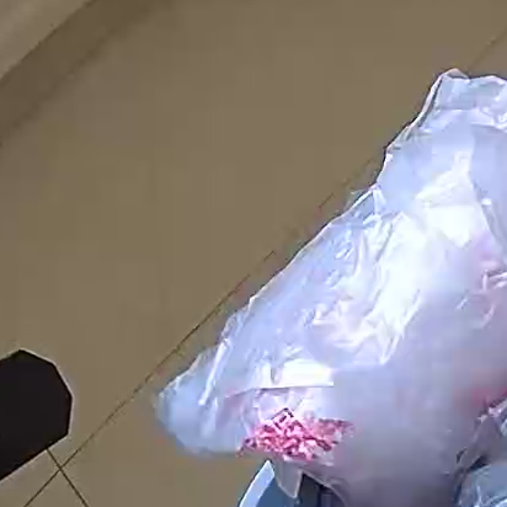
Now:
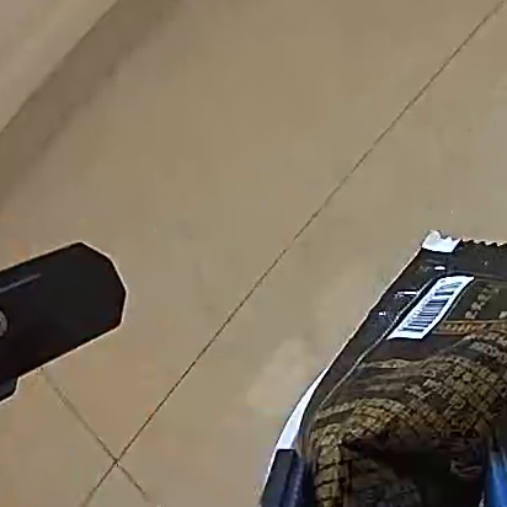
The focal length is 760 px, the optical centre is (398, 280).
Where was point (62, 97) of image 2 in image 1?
[41, 77]
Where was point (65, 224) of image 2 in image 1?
[31, 211]
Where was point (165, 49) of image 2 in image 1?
[153, 39]
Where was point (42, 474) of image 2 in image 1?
out of view
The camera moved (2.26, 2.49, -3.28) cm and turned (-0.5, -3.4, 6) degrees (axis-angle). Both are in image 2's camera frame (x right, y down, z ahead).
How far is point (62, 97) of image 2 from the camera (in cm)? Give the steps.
Match in image 1: (41, 77)
Lens distortion: too large to triangulate
Depth: about 100.3 cm
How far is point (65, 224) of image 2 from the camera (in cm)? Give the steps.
Match in image 1: (31, 211)
Lens distortion: too large to triangulate
Depth: about 94.1 cm
